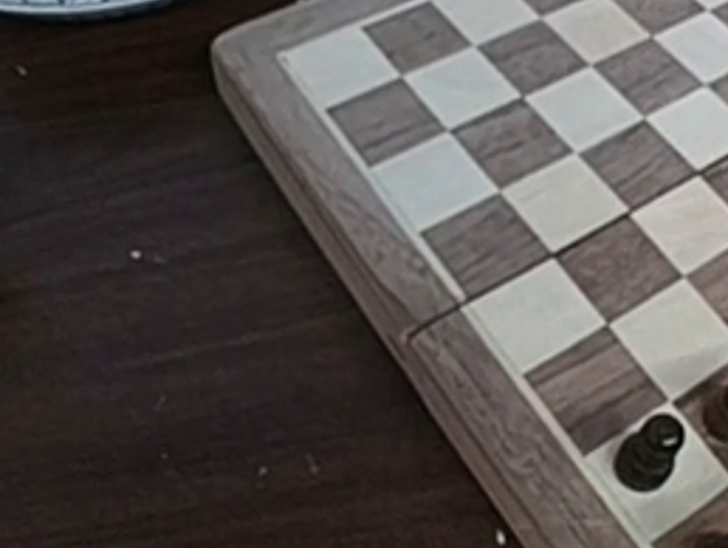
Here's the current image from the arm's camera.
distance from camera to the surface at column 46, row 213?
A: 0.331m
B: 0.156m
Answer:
A
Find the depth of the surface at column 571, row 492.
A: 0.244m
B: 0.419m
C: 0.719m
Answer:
A
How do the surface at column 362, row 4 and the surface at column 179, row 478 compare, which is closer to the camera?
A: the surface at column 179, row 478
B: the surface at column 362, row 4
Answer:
A
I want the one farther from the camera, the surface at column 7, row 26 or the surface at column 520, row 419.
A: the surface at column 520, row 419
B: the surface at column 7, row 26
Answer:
B
